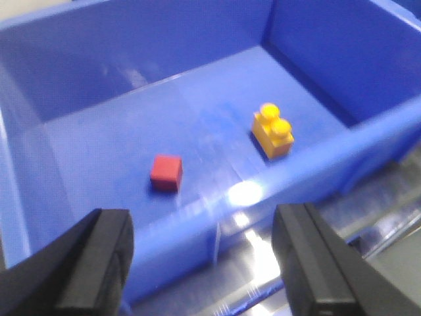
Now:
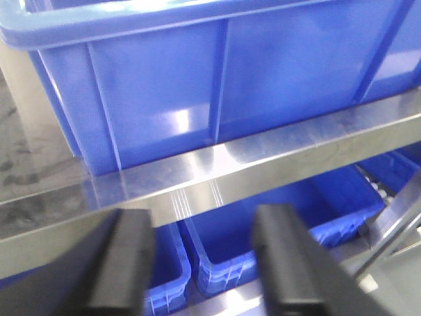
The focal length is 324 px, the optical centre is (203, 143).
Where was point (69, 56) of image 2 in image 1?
hidden
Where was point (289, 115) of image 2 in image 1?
hidden
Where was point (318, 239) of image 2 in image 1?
hidden
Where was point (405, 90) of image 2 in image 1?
[381, 168]
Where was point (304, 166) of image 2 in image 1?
hidden
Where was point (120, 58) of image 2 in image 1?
hidden
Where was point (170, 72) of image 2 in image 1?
[167, 255]
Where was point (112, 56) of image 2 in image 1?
hidden
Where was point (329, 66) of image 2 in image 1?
[309, 191]
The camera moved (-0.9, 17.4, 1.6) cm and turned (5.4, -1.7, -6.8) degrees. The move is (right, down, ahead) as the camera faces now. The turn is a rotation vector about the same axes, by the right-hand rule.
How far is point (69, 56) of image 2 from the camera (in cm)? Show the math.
In image 1: hidden, so can't triangulate
Depth by eye ≈ 21.5 cm
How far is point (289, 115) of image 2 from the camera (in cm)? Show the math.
In image 1: hidden, so can't triangulate
Depth by eye ≈ 36.0 cm
